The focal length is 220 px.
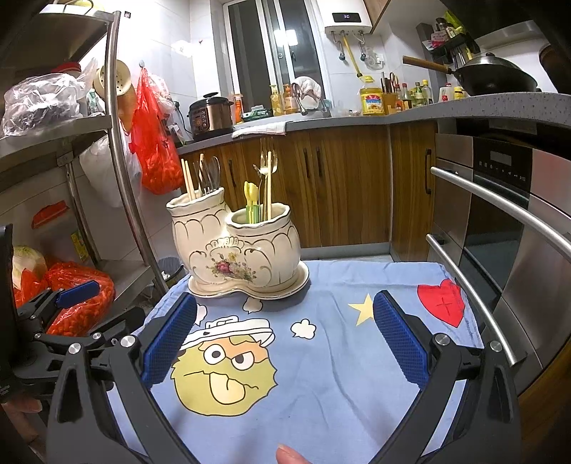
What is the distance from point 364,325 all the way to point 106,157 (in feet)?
2.466

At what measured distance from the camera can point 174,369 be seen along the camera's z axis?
196 mm

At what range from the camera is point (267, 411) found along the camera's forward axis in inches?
5.87

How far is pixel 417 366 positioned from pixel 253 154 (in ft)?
3.729

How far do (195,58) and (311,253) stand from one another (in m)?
1.704

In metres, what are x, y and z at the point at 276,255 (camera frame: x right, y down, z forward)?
(-0.008, 0.025, 0.252)

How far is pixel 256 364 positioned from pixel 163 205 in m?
1.113

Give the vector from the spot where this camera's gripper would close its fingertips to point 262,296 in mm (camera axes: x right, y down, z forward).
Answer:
(-28, 43, 144)

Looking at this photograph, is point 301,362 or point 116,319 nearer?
point 116,319

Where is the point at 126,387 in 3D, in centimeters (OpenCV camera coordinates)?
(-4.8, 4.7, 4.1)

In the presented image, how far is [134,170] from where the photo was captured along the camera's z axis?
686 mm

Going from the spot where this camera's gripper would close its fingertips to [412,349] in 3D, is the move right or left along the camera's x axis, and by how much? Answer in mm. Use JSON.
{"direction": "right", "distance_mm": 50}

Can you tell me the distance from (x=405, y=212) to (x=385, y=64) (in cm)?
120.4

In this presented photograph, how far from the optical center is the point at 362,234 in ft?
3.867

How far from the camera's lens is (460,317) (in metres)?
0.186

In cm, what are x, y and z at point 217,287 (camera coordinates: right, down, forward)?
(-9.2, 7.5, 29.6)

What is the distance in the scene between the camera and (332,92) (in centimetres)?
132.4

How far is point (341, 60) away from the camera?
1191mm

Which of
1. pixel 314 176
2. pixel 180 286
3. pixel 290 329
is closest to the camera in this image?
pixel 290 329

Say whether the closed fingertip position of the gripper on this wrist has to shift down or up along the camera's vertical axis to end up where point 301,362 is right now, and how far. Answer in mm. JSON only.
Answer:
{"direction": "down", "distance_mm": 95}

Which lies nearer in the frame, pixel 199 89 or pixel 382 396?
pixel 382 396

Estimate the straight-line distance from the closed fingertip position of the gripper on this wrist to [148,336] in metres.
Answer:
0.081

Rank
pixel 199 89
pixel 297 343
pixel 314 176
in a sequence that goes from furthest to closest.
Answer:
pixel 199 89, pixel 314 176, pixel 297 343

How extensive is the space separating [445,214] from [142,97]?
1375 millimetres

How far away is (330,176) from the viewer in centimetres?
107.0

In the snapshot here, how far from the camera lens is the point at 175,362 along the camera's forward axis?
205mm

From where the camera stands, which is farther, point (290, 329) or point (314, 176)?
point (314, 176)
